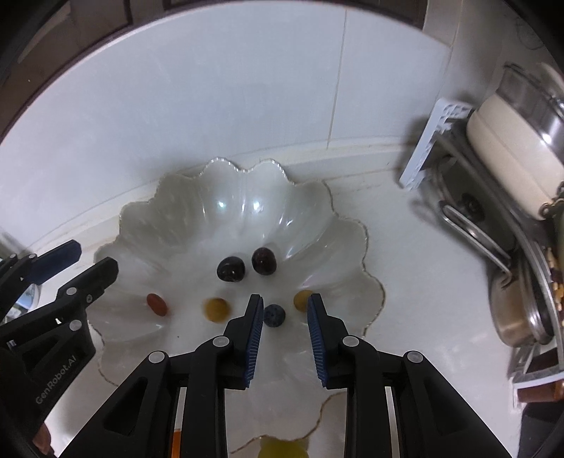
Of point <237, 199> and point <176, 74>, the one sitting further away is point <237, 199>.
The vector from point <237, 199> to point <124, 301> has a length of 17.8 cm.
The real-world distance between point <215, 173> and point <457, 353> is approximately 37.8 cm.
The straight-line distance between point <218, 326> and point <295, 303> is 8.3 cm.
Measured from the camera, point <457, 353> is 18.5 cm away.
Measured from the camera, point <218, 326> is 20.6 cm away.
